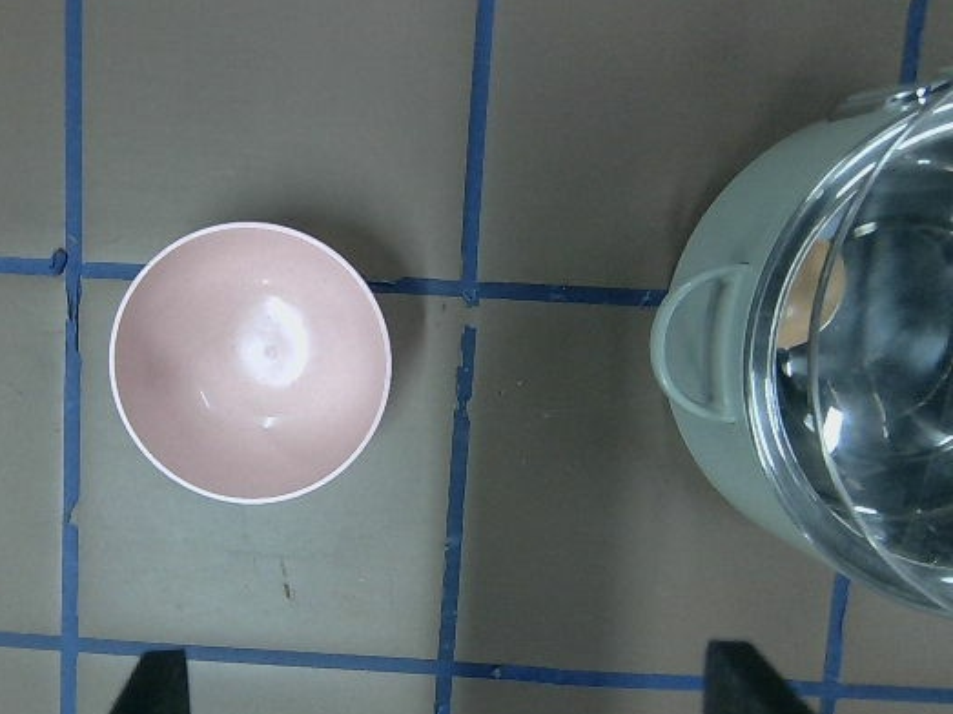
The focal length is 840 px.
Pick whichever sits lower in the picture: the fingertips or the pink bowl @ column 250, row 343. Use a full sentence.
The fingertips are lower in the picture.
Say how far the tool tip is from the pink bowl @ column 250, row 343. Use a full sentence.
The gap from the gripper tips to the pink bowl @ column 250, row 343 is around 14.3 inches.
